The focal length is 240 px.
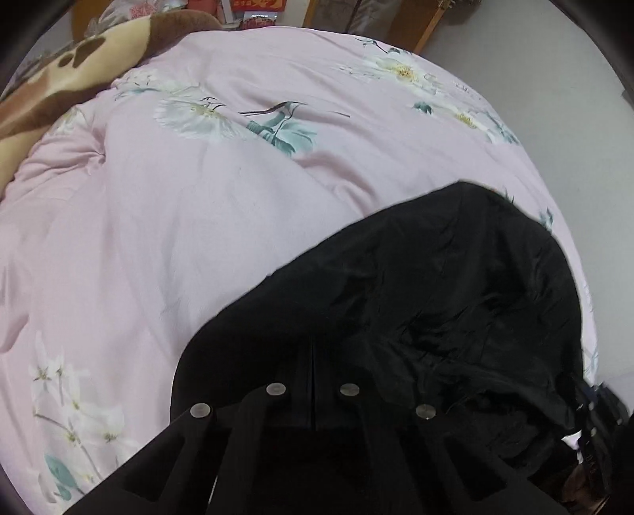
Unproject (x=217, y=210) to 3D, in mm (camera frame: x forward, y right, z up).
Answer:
(146, -63, 43)

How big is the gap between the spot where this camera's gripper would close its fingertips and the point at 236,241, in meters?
0.077

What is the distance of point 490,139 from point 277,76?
39.8cm

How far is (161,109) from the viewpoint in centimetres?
15.3

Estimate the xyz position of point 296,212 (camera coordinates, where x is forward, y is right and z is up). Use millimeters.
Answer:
(167, -13, 45)

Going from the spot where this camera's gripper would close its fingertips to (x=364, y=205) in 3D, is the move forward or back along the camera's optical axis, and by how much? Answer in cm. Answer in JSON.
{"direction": "forward", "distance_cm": 6.0}

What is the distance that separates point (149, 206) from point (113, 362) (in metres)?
0.113

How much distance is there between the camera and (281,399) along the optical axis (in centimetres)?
7.5

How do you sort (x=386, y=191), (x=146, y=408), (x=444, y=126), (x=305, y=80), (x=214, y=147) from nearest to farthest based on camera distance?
1. (x=146, y=408)
2. (x=214, y=147)
3. (x=386, y=191)
4. (x=305, y=80)
5. (x=444, y=126)

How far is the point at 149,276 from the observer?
12.6cm

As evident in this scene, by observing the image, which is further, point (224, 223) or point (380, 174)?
point (380, 174)

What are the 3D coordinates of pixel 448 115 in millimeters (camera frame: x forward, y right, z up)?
(332, 253, 305)

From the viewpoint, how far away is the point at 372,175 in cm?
20.3

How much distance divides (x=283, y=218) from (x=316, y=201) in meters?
0.033

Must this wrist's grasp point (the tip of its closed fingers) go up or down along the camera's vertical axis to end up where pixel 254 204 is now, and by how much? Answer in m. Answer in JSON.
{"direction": "up", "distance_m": 0.084}

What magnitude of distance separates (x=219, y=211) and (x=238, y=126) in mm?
109

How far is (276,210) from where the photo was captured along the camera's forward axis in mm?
161

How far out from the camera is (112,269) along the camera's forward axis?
0.139 meters

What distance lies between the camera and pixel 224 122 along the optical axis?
18.1cm

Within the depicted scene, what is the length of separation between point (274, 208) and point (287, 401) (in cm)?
12.6

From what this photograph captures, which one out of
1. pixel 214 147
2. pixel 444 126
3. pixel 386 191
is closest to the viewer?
pixel 214 147

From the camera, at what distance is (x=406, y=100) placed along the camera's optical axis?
319 mm

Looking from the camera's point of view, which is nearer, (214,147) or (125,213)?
(125,213)

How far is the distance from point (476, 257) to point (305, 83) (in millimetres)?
301

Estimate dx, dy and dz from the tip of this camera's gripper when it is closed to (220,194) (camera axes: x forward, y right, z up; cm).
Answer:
(1.9, -6.3, 9.0)

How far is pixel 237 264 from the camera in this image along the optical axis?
0.143m

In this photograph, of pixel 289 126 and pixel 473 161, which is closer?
pixel 289 126
